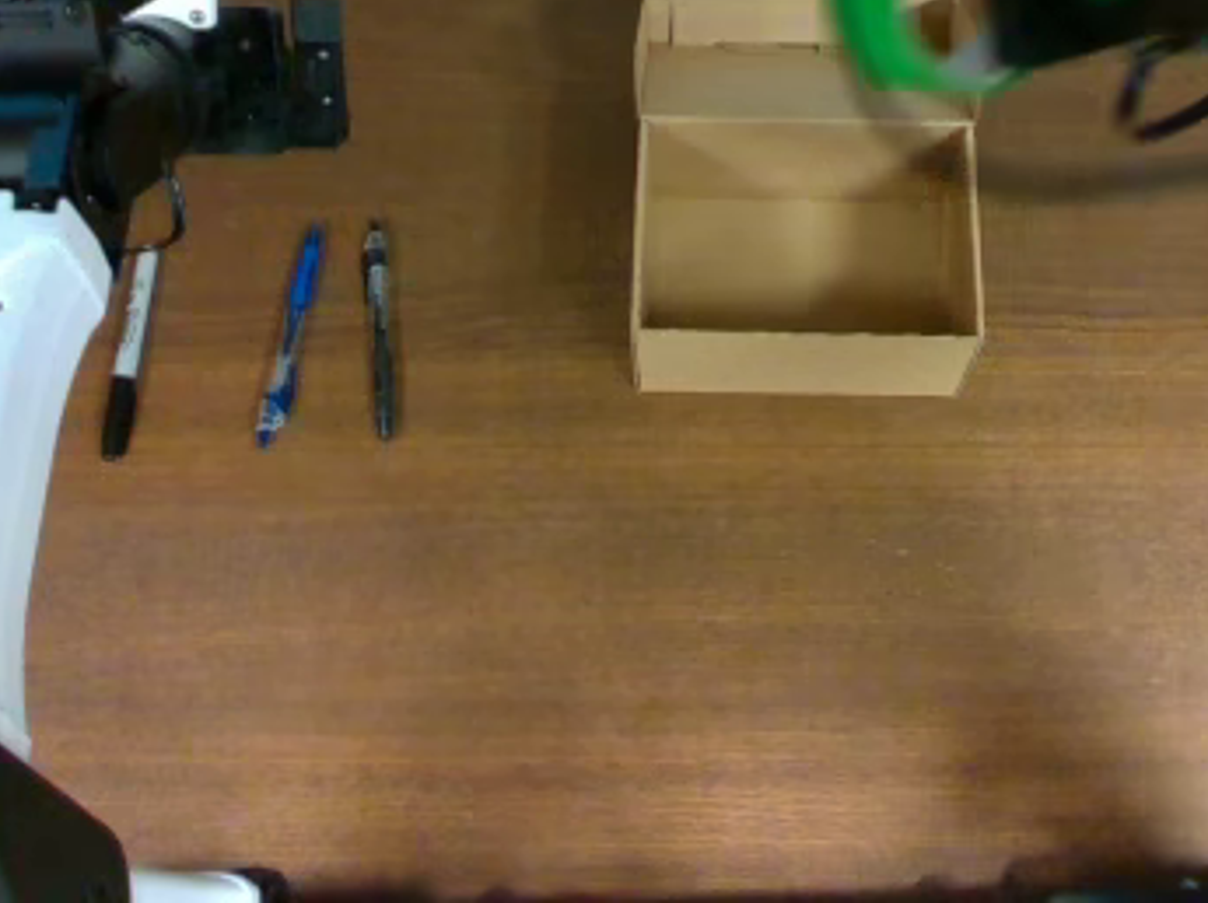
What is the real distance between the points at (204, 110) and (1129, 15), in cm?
37.5
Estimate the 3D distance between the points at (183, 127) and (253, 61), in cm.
5.5
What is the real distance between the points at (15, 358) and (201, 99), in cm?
20.8
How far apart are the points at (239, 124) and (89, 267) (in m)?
0.189
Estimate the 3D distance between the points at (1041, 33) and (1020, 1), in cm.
1.5
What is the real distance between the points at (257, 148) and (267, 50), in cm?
4.4
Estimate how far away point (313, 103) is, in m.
0.717
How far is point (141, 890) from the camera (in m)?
0.569
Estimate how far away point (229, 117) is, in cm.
70.0
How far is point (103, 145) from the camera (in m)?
0.532
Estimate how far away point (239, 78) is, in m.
0.695
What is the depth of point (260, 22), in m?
0.688
